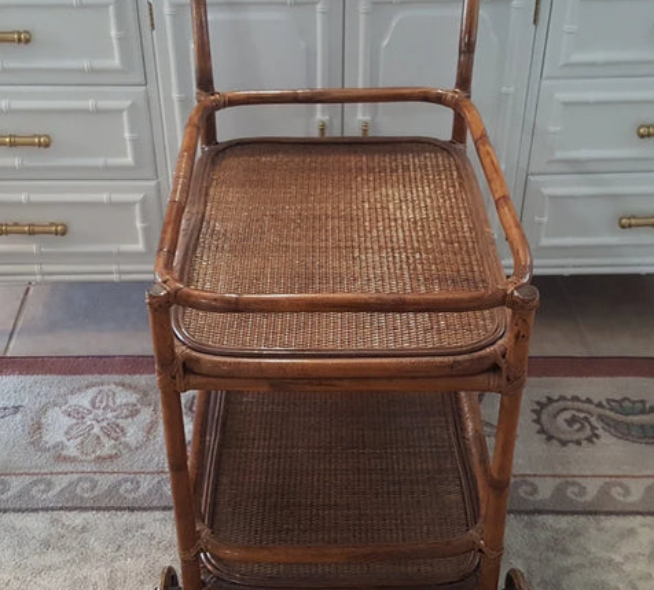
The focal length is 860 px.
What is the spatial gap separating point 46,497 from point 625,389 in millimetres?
966

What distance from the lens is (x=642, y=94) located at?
132 cm

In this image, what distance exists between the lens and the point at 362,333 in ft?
2.92

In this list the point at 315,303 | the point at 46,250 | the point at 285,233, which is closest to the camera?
the point at 315,303

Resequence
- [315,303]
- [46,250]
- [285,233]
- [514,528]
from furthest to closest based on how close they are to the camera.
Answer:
1. [46,250]
2. [514,528]
3. [285,233]
4. [315,303]

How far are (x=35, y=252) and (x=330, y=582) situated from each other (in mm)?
768

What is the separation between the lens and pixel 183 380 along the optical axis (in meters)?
0.87

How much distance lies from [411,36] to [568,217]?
409mm

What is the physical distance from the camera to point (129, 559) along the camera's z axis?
1187 mm

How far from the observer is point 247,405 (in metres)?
1.29

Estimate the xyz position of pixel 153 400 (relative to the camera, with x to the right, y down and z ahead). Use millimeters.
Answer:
(-295, 180, 1465)

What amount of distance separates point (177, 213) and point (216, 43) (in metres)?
0.45

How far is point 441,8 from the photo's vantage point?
1258 millimetres

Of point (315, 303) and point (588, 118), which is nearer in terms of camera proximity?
point (315, 303)

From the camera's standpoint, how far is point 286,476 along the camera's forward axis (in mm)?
1170

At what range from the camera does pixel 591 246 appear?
146cm

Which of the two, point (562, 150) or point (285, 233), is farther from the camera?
point (562, 150)

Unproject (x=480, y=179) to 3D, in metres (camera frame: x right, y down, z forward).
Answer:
(0.25, -0.19, 1.43)

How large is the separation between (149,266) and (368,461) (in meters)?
0.54

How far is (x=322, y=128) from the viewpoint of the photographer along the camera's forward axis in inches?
53.4

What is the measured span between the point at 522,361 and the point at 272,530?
42 centimetres

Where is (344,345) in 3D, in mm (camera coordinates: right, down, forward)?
(17, 52, 871)
